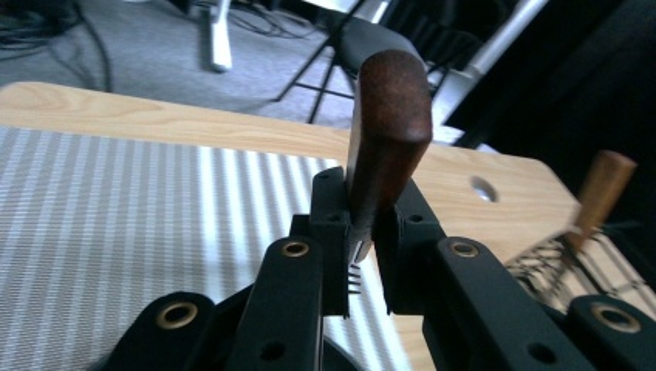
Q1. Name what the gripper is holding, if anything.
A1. a utensil with a dark wooden handle

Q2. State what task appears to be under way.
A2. moving utensils between a basket and a mat

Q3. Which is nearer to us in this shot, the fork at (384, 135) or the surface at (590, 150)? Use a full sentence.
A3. Out of the fork at (384, 135) and the surface at (590, 150), closest to the camera is the fork at (384, 135).

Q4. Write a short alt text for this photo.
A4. A black gripper holds a wooden-handled utensil above a table with a striped grey mat and a wire basket.

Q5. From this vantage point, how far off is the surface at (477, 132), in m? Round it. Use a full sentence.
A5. From where the picture was taken, the surface at (477, 132) is about 1.6 m away.

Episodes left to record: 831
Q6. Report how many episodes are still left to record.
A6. There are 831 episodes left to record.

